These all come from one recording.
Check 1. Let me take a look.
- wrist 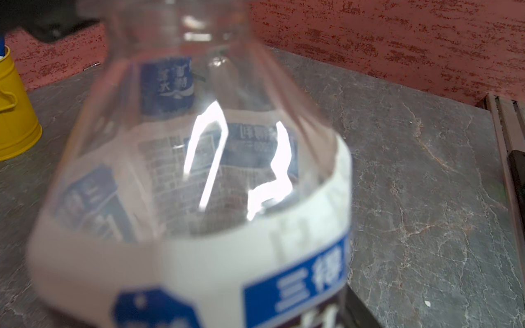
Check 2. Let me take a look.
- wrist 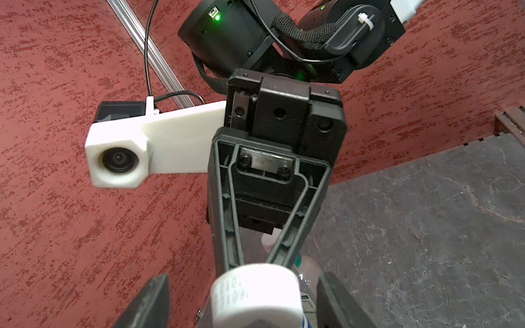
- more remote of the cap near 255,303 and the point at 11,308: point at 11,308
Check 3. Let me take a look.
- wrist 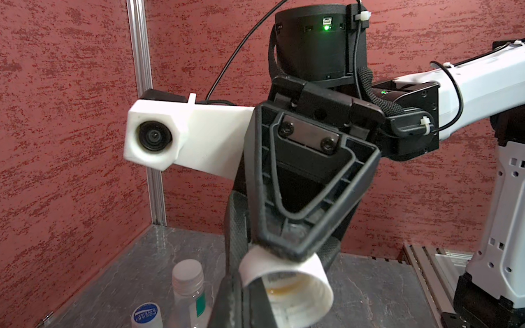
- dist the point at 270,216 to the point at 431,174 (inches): 29.4
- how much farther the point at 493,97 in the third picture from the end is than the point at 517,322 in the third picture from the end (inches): 13.0
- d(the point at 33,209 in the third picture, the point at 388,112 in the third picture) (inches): 25.0
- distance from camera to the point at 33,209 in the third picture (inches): 20.6
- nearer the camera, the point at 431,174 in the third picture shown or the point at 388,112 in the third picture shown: point at 388,112 in the third picture shown
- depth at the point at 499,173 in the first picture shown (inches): 17.0
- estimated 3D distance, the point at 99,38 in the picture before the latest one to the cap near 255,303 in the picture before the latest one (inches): 32.9
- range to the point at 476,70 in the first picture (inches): 23.7
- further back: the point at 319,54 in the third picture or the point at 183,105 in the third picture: point at 319,54 in the third picture
